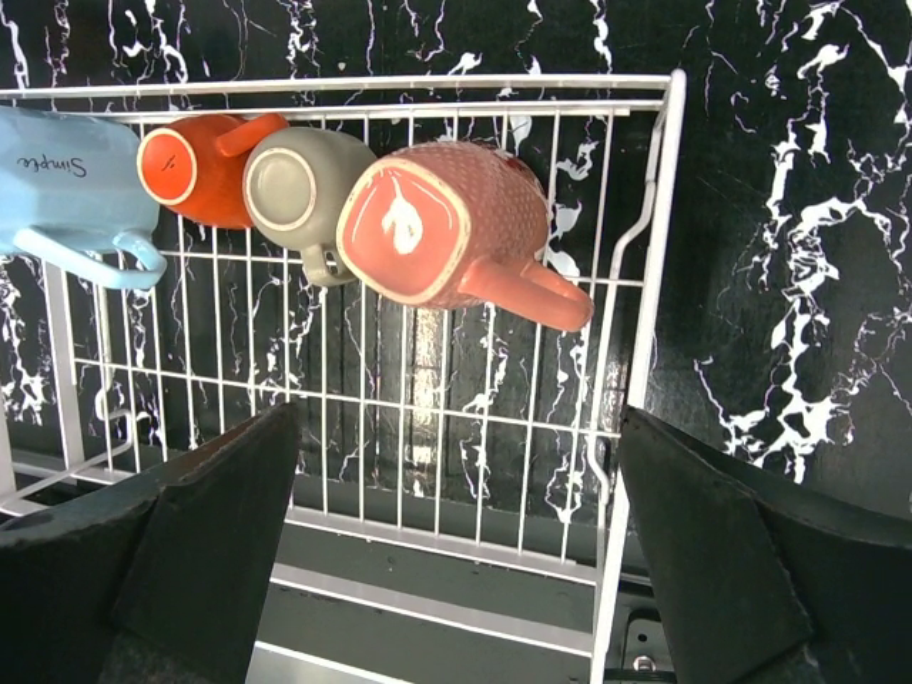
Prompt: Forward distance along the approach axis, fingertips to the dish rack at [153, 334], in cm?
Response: 21.1 cm

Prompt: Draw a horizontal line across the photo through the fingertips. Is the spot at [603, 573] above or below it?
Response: Below

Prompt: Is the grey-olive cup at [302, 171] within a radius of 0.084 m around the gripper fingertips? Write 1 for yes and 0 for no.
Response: 0

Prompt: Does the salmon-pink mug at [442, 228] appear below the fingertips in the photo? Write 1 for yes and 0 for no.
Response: 0

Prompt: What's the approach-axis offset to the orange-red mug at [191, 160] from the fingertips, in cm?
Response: 17.2 cm

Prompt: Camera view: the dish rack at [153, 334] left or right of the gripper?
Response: Left

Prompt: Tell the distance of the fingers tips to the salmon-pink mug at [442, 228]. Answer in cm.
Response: 8.1 cm

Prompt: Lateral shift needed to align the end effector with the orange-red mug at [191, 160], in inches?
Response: 5.3 in left

